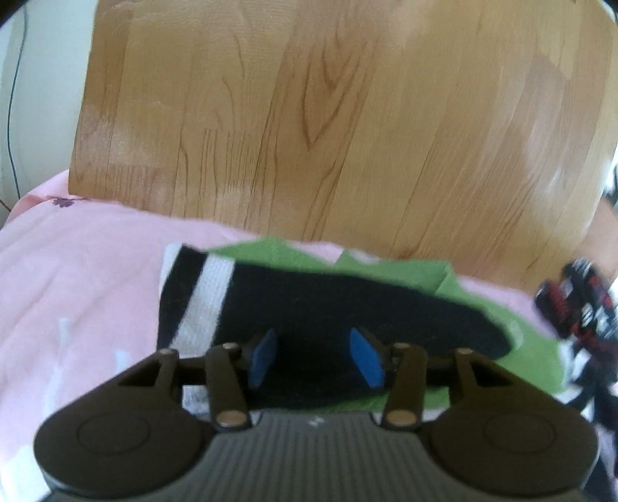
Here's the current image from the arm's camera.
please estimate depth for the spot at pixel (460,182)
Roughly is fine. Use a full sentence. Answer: The spot at pixel (460,182) sits 30 centimetres from the camera.
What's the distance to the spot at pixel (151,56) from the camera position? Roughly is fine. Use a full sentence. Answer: The distance from the camera to the spot at pixel (151,56) is 20 centimetres.
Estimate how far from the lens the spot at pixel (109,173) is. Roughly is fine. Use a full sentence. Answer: Looking through the camera, the spot at pixel (109,173) is about 26 centimetres away.
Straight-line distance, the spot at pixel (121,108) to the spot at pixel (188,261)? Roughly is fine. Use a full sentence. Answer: Between the spot at pixel (121,108) and the spot at pixel (188,261), the distance is 21 centimetres.
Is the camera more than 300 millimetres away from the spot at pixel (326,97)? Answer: no
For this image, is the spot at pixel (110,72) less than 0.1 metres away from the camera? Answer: no
